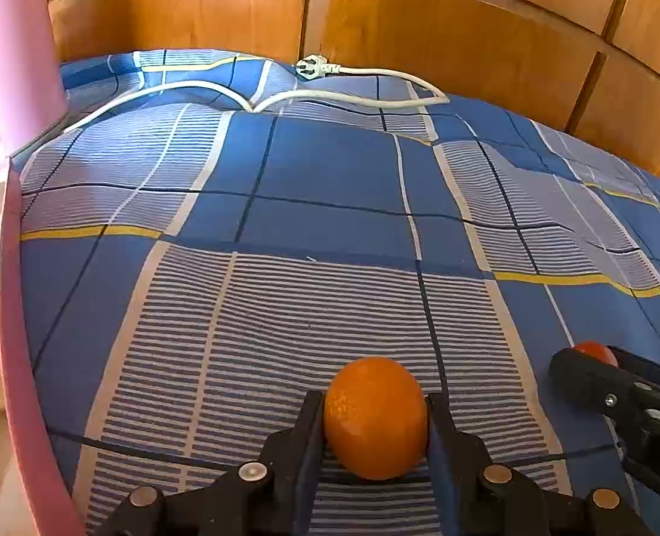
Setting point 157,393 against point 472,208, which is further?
point 472,208

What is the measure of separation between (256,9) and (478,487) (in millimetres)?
469

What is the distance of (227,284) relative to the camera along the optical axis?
16.1 centimetres

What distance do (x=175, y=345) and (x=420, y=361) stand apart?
9.9 centimetres

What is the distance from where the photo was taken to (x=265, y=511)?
0.066m

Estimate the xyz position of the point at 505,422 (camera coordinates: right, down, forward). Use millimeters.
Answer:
(67, 60, 121)

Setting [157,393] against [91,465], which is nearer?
[91,465]

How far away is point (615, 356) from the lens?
0.132 metres

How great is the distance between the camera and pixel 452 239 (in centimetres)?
20.7

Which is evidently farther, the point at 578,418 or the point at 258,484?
the point at 578,418

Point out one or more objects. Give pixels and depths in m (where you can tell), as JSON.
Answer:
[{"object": "pink kettle", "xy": [0, 52]}, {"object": "orange", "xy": [376, 416], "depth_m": 0.095}, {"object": "blue checked cloth", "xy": [329, 225], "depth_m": 0.201}, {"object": "pink-rimmed tray", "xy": [18, 369]}, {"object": "red fruit", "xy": [591, 351]}, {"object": "plug", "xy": [352, 97], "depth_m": 0.262}]

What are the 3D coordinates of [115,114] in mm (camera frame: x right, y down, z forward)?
(-211, -153, 291)

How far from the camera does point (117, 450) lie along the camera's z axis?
9.9 cm

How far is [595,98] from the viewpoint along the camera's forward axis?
0.391 m

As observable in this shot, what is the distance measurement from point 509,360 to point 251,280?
0.122m

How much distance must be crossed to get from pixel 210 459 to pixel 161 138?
232 millimetres

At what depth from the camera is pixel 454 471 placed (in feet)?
0.238

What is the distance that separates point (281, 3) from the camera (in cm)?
34.4
